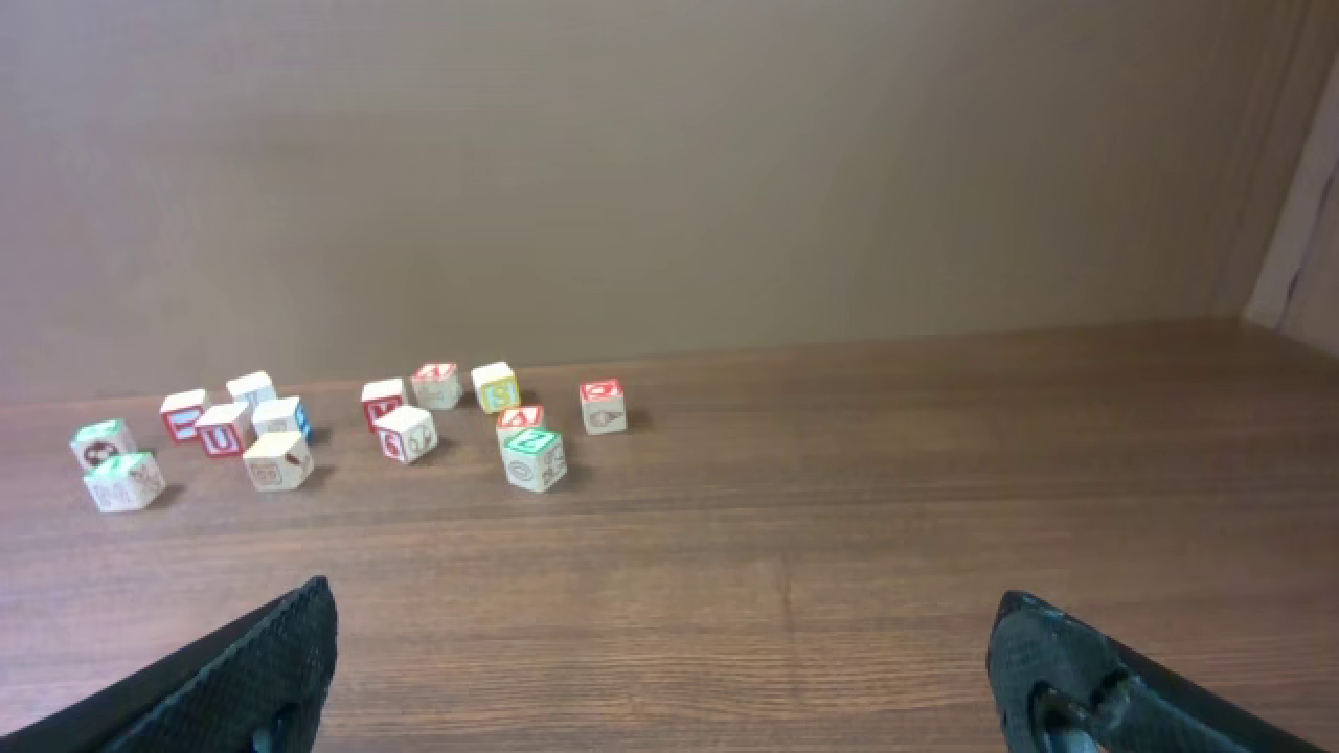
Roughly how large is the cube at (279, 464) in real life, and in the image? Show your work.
True size ≈ 4.1 cm
Edge pixels: (268, 434), (289, 489)
Apparent size = √((289 − 268)² + (489 − 434)²) = 59 px
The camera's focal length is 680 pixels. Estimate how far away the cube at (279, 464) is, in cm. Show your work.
Distance = focal length × true size ÷ apparent size = 680 × 4.1 ÷ 59 = 47.3 cm
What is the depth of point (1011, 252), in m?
0.595
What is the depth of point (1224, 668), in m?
0.290
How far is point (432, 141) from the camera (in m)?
0.552
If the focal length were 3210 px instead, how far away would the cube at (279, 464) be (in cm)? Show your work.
Distance = focal length × true size ÷ apparent size = 3210 × 4.1 ÷ 59 = 223.1 cm
